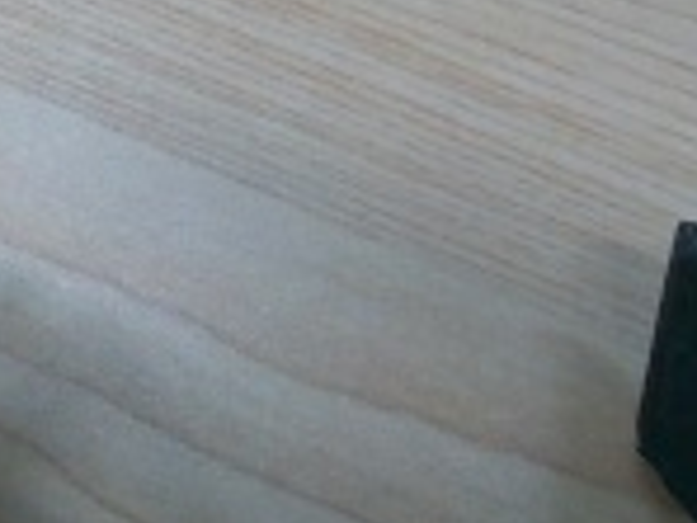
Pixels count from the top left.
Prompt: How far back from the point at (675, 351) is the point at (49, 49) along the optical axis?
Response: approx. 4.0 cm

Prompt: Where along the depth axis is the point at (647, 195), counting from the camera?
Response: approx. 12.3 cm

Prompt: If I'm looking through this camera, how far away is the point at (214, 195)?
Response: approx. 12.0 cm

